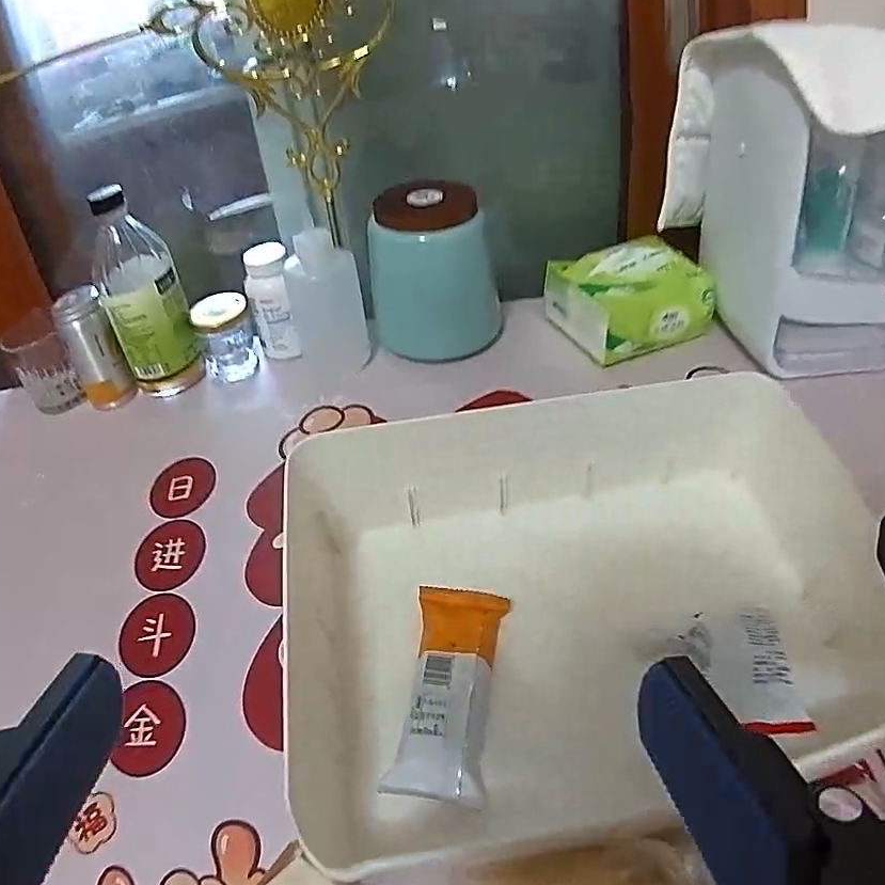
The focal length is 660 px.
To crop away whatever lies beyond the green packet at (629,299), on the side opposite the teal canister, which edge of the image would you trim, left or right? Right.
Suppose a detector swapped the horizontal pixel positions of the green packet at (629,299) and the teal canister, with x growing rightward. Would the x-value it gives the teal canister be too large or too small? Too large.
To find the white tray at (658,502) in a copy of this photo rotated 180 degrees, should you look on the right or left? Left.
